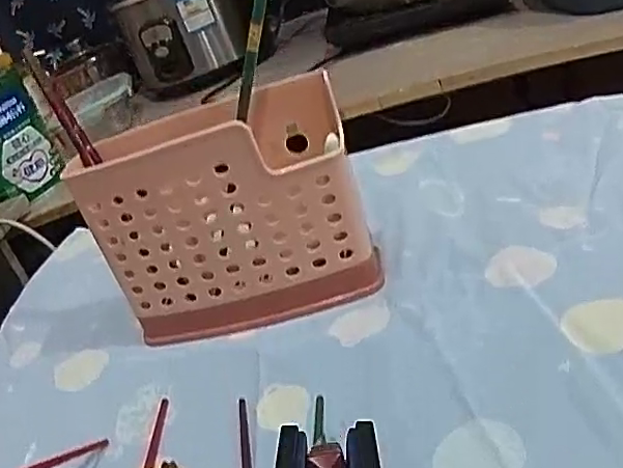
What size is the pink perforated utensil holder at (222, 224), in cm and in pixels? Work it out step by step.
Actual size: about 16.1 cm
Opposite edges: (189, 109), (256, 326)
Size in the image = sqrt((256 - 189)^2 + (326 - 109)^2) = 227 px
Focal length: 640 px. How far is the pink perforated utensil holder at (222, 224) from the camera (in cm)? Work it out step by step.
Distance from the camera = focal length * actual size / size in the image = 640 * 16.1 / 227 = 45.4 cm
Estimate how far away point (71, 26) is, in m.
1.253
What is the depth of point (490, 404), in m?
0.326
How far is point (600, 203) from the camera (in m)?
0.440
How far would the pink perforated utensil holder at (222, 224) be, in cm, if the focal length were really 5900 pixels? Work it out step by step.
Distance from the camera = focal length * actual size / size in the image = 5900 * 16.1 / 227 = 418.5 cm
